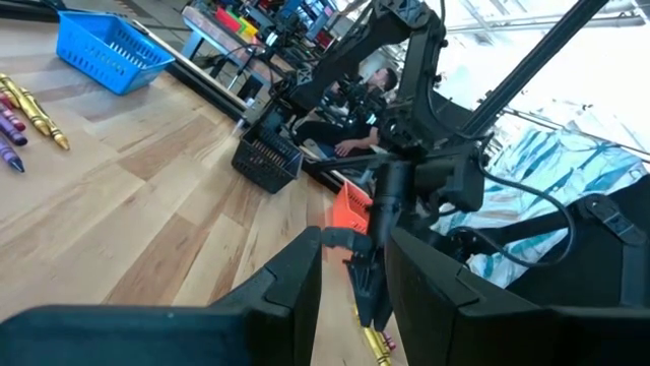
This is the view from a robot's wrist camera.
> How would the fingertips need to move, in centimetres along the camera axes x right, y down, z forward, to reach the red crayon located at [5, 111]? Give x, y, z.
(-31.2, -8.9, 19.6)
